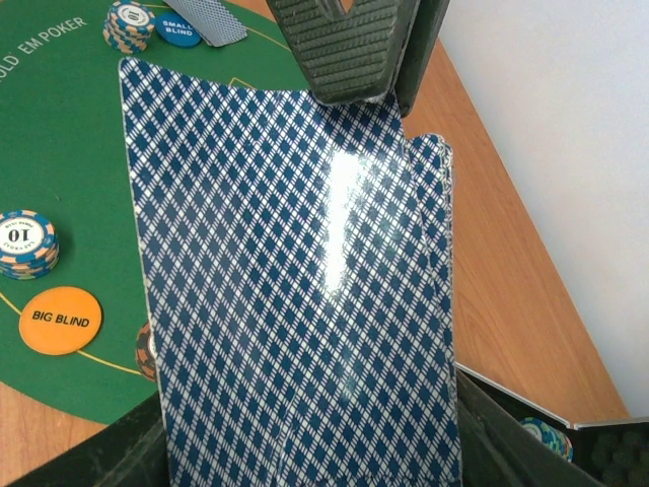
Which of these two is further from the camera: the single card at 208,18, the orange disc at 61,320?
the single card

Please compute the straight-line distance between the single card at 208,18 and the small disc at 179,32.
approx. 1.8 inches

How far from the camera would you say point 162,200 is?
approx. 2.8 inches

